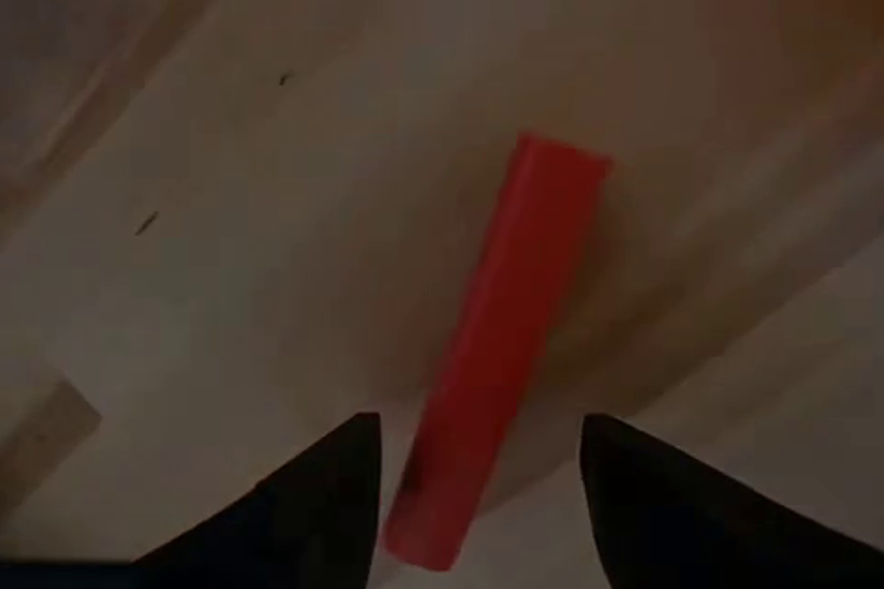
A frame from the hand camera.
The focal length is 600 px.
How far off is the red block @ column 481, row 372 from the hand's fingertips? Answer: 1.8 cm
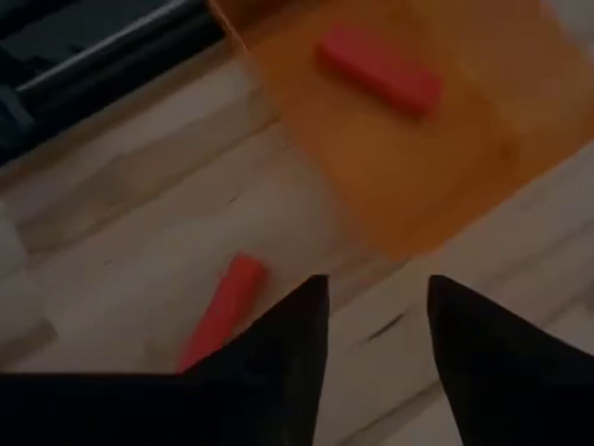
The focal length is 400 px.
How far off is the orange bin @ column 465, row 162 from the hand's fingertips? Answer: 15.0 cm
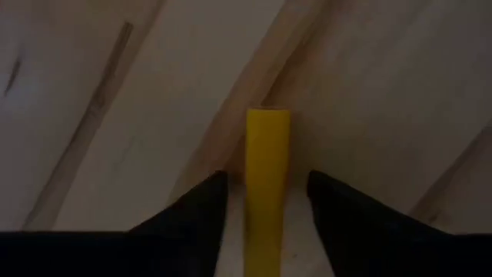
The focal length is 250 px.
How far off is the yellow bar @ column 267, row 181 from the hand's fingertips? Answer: 2.7 cm
